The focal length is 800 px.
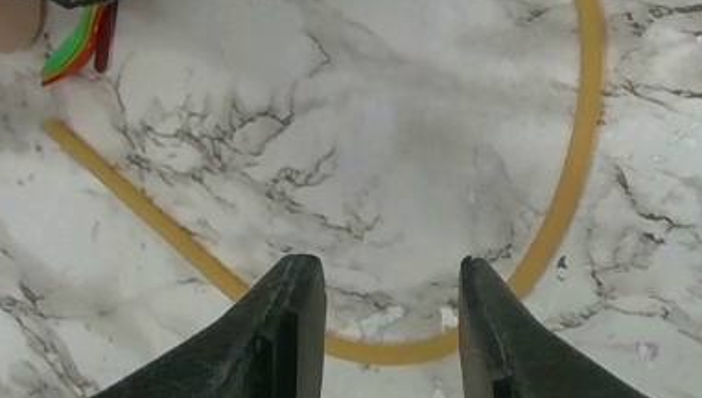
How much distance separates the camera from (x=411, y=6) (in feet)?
0.96

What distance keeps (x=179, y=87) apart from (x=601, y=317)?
0.651 feet

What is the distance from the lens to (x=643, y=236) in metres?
0.25

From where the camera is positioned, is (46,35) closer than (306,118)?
No

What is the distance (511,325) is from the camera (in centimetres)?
10.5

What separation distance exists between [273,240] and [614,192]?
135 mm

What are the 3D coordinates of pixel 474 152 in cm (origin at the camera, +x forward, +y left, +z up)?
(27.9, -4.4, 1.7)

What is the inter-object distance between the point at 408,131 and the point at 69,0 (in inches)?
4.77

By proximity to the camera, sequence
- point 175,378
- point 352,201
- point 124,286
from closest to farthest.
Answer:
point 175,378, point 352,201, point 124,286

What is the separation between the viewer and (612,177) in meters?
0.26

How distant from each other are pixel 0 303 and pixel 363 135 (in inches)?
8.43

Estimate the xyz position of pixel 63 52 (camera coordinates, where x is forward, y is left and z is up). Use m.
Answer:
(0.373, 0.130, 0.067)

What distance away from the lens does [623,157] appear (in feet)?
0.83

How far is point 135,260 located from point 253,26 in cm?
11.5

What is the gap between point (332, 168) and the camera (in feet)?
1.01

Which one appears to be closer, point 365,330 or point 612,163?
point 612,163

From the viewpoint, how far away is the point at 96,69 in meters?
0.37

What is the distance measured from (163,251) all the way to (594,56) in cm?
19.9

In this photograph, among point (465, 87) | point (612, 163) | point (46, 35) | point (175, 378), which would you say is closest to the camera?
point (175, 378)

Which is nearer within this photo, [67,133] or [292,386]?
[292,386]

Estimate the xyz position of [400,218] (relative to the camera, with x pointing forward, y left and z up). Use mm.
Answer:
(294, -19, -7)

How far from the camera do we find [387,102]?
0.30 m

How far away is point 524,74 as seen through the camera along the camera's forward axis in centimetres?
27.0
